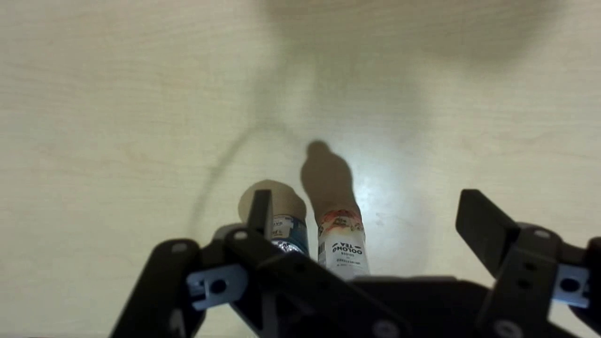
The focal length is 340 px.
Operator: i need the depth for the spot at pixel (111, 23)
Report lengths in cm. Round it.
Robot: 42 centimetres
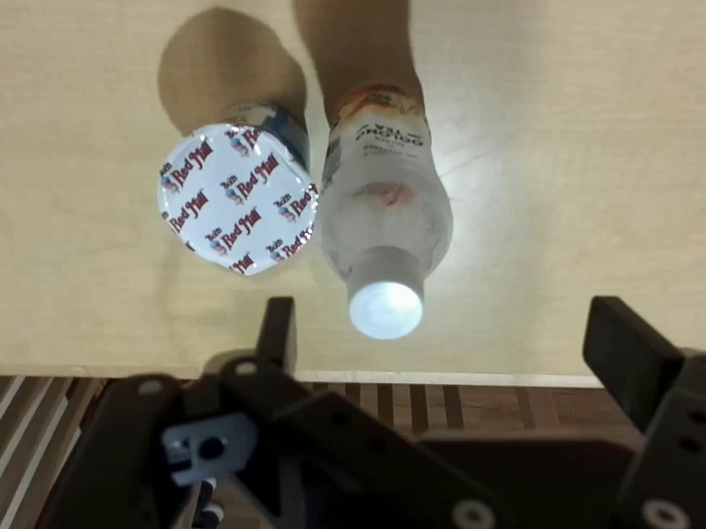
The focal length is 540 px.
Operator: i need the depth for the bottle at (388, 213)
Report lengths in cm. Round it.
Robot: 23 centimetres
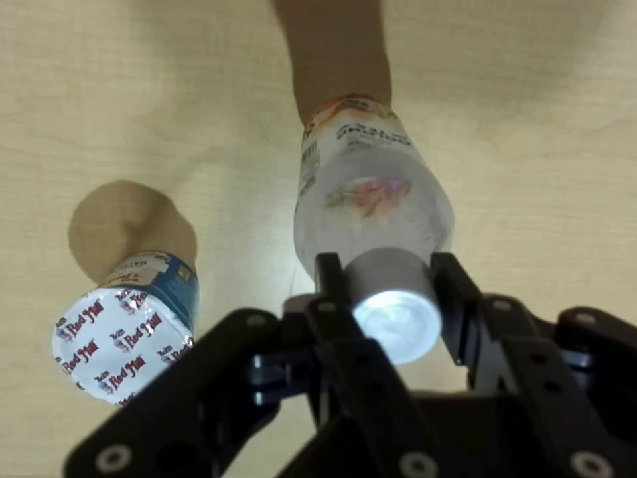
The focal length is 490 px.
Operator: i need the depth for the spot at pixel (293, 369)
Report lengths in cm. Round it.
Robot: 12 centimetres
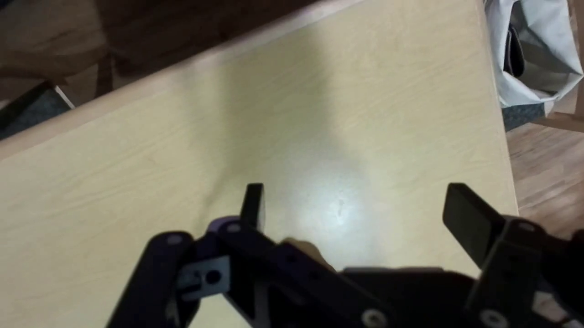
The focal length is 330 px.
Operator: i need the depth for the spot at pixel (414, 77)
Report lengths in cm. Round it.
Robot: 59 centimetres
